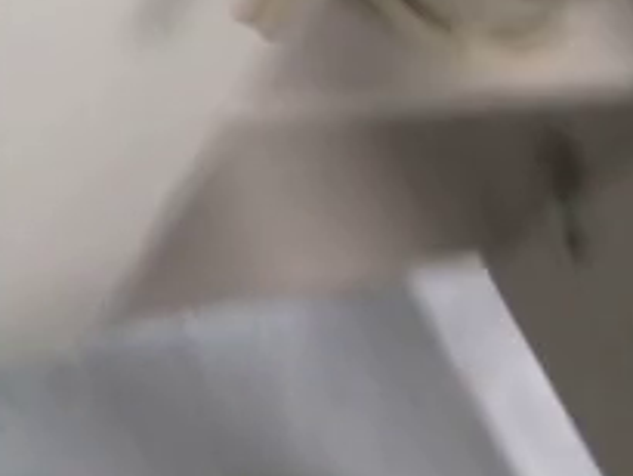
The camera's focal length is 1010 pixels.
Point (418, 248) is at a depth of 89.2 cm.
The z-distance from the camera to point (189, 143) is 47.6 cm.
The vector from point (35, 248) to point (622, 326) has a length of 48.2 cm.
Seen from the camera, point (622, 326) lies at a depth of 81.0 cm.
